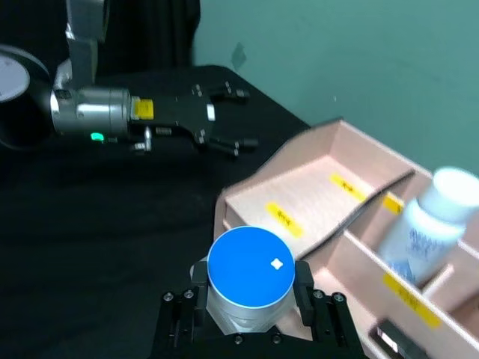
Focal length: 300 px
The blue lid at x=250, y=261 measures 45 millimeters across.
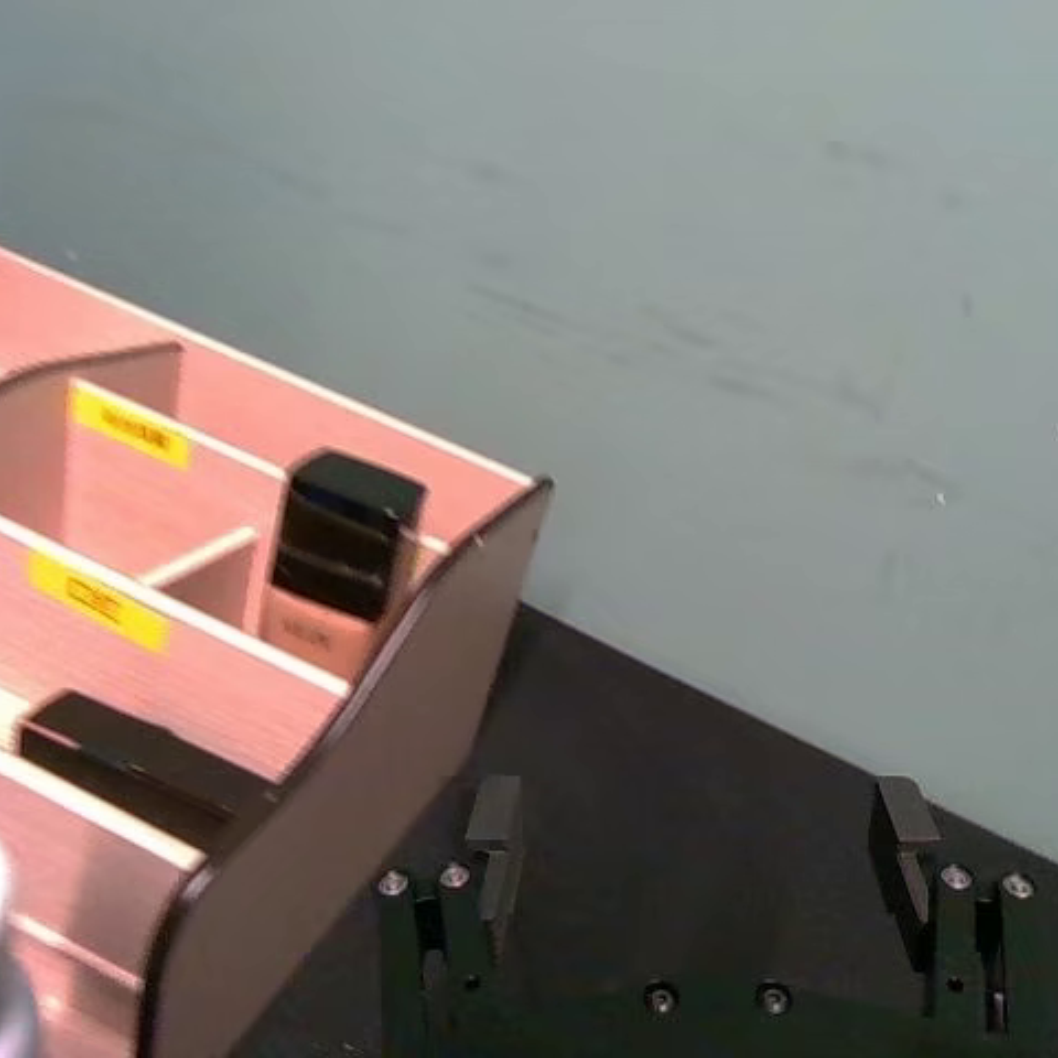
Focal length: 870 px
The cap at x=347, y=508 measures 36 millimeters across.
